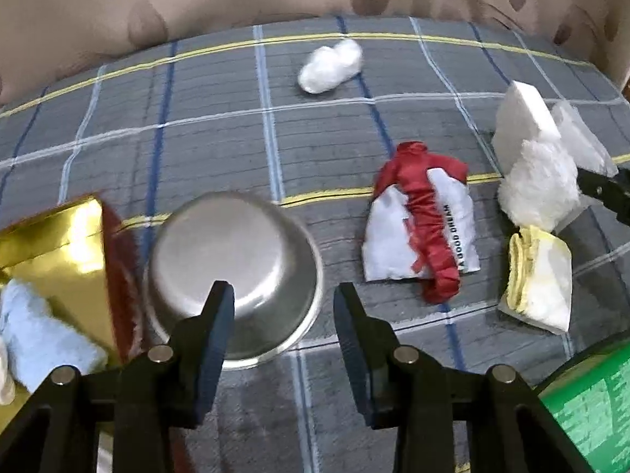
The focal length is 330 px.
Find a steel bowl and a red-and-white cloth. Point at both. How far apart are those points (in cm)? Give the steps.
Steel bowl: at (238, 238), depth ~ 19.3 cm
Red-and-white cloth: at (419, 223), depth ~ 21.3 cm
Gap across the image ~ 11.9 cm
Depth gap = 21.3 - 19.3 = 2.0 cm
Total distance = sqrt(gap across the image**2 + depth gap**2) = sqrt(11.9**2 + 2.0**2) = 12.1 cm
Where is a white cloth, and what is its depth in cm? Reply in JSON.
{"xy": [329, 66], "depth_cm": 30.3}
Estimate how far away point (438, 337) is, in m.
0.188
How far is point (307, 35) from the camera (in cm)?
36.2
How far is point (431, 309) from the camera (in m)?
0.199
